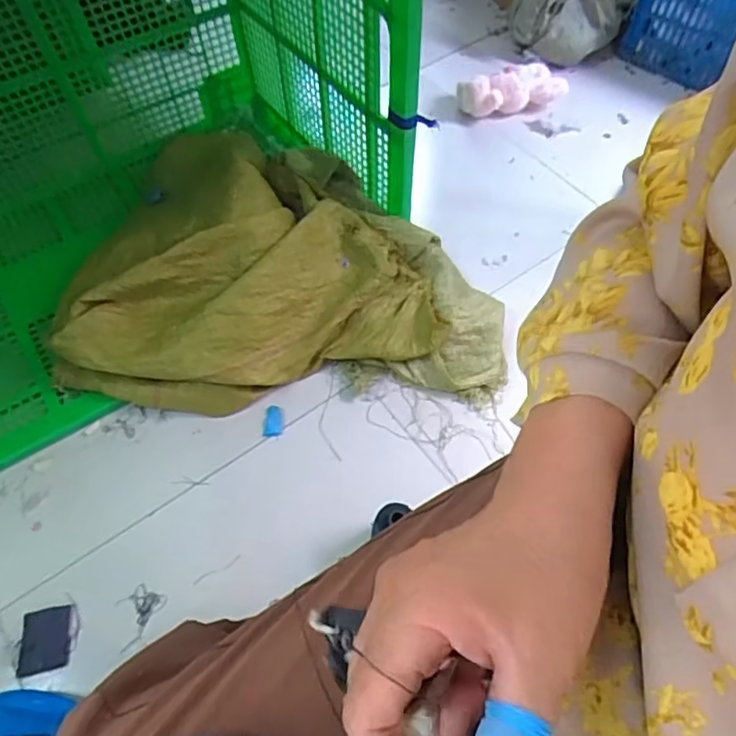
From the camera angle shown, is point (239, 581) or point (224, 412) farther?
point (224, 412)

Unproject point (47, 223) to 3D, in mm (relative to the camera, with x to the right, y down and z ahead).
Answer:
(-654, -296, 1211)

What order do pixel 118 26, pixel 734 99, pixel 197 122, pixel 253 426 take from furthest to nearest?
pixel 197 122
pixel 118 26
pixel 253 426
pixel 734 99

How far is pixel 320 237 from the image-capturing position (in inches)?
38.83

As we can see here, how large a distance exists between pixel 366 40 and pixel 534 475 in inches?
32.04

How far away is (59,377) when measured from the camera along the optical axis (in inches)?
37.10

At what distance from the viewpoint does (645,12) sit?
1346 mm

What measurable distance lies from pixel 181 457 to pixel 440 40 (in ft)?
3.925

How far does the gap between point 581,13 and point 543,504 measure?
145.1 cm

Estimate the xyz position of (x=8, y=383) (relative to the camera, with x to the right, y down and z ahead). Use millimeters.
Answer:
(-586, 25, 965)

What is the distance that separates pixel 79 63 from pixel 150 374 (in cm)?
62.0

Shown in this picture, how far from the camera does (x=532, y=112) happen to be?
1315 millimetres

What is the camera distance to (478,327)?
37.92 inches

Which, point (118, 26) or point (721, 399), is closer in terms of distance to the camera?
point (721, 399)

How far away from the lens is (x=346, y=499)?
34.12 inches

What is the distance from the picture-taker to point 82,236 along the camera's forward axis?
126.3 centimetres

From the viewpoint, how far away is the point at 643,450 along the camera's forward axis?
0.761 ft

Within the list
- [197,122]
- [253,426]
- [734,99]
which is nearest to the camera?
[734,99]

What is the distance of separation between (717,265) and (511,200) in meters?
0.975

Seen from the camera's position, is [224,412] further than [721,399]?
Yes

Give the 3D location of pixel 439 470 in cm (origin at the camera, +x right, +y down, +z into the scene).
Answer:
(10.7, 15.3, 88.6)

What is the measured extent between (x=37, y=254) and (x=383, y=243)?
2.131 ft

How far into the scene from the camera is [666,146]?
11.52 inches
